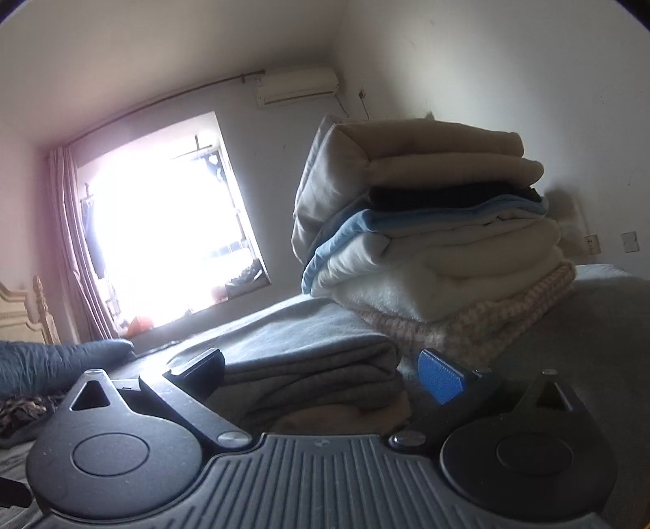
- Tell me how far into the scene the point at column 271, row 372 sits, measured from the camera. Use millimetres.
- 183 mm
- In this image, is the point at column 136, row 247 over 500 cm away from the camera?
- no
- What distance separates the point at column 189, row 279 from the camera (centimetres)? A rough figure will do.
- 283 cm
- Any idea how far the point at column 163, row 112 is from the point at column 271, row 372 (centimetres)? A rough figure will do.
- 296 cm
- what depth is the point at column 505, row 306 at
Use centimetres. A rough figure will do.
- 24 cm
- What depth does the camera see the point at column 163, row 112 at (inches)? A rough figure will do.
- 87 in
